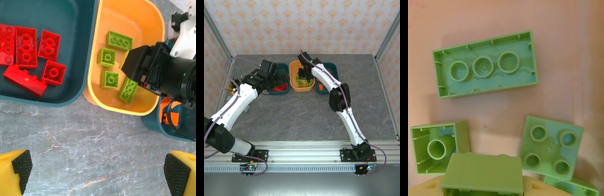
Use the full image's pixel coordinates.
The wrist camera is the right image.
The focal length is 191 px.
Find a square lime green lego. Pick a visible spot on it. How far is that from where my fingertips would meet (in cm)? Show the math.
Where the fingertips would meet: at (487, 187), depth ≈ 9.3 cm
Square lime green lego: at (482, 189), depth ≈ 6.6 cm
Forward = object depth − fingertip depth = 6.6 − 9.3 = -2.7 cm
Right of the fingertips ≈ -0.2 cm
Down from the fingertips ≈ -0.9 cm
Total distance = √(forward² + right² + down²) = √((-2.7)² + (-0.2)² + (-0.9)²) = 2.9 cm
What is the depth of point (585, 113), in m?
0.11
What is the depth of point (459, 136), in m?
0.12
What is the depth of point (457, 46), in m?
0.12
